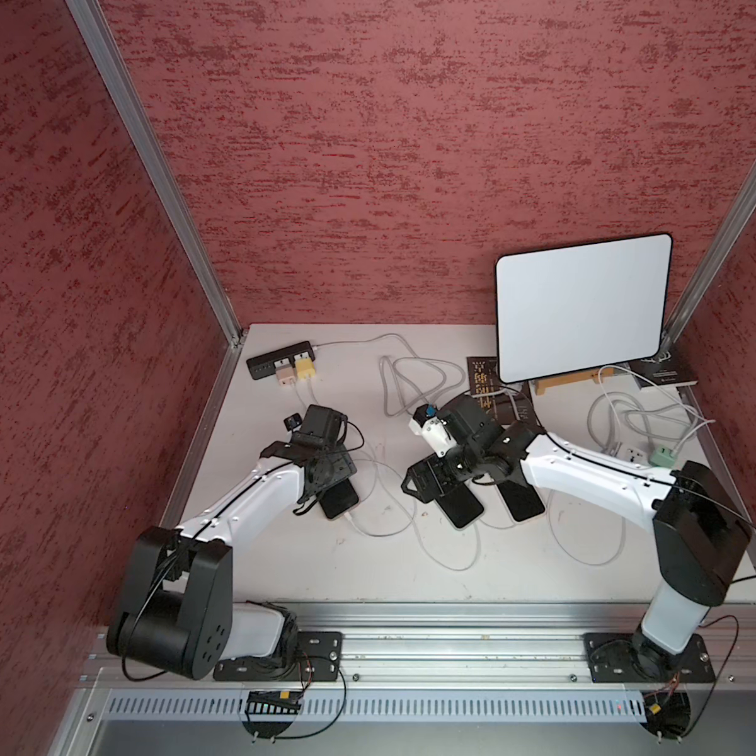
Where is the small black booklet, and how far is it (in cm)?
(669, 368), 115.1 cm
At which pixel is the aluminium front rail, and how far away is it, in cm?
(403, 647), 76.4 cm
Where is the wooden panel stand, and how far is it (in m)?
(595, 375), 1.077 m
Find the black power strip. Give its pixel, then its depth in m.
(263, 365), 1.118 m
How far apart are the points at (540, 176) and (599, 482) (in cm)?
66.2
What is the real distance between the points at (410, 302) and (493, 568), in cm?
67.0
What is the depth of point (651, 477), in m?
0.503
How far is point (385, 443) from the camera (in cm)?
102.0
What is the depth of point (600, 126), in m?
0.858
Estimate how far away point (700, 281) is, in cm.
111.3
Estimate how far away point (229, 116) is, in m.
0.848
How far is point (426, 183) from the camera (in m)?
0.941
